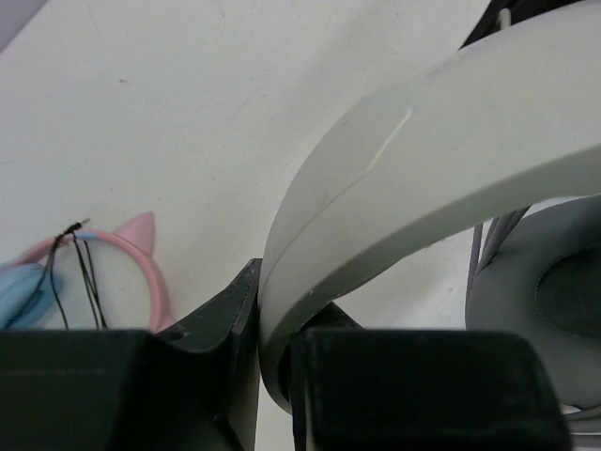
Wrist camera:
> What's the camera depth reading for the headphones near (423, 160)? Reply in plain English.
Roughly 2.6 in from the viewpoint.
> If I'm looking through this camera, how far away is the spot at (15, 314)? Reply in plain English.
That's 15.1 in.
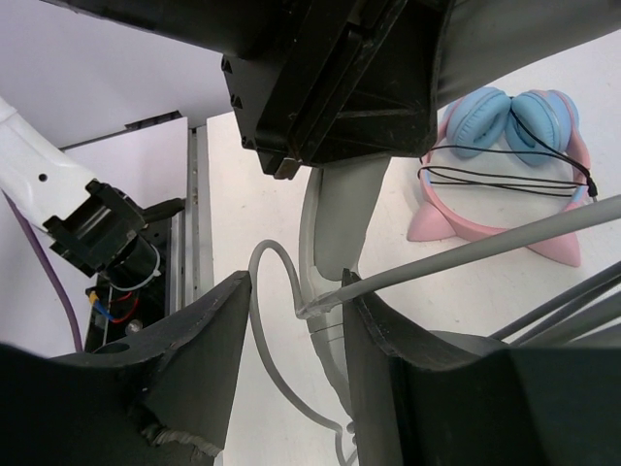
> What's the camera depth reading for the spot at (169, 400)? Reply in plain English.
Roughly 2.6 in from the viewpoint.
> If I'm looking through this camera, how far away is the spot at (153, 189)? Reply in plain English.
That's 21.9 in.
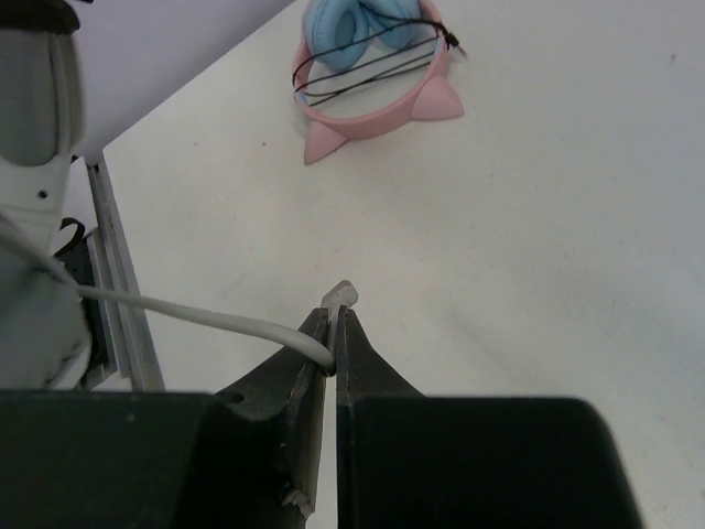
> What's the camera depth reading for the spot at (210, 53)? Reply in plain English.
Roughly 26.8 in from the viewpoint.
> If I'm looking through this camera, how far away is the spot at (455, 370)? Reply in plain English.
That's 12.1 in.
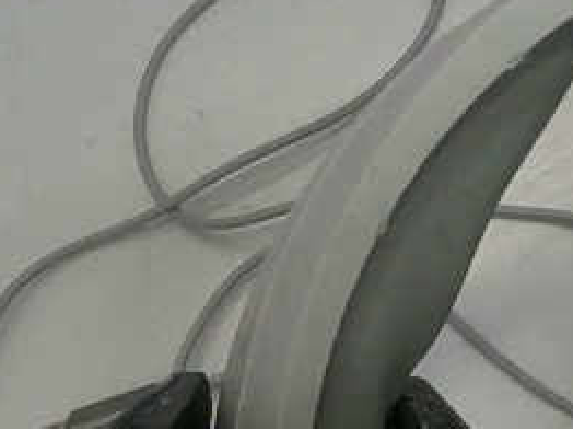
> What's the camera depth reading for the arched headband near (366, 246)? Reply in plain English.
Roughly 4.5 in from the viewpoint.
> If I'm looking through this camera, how far away is the spot at (145, 12)? Reply in plain English.
That's 13.1 in.
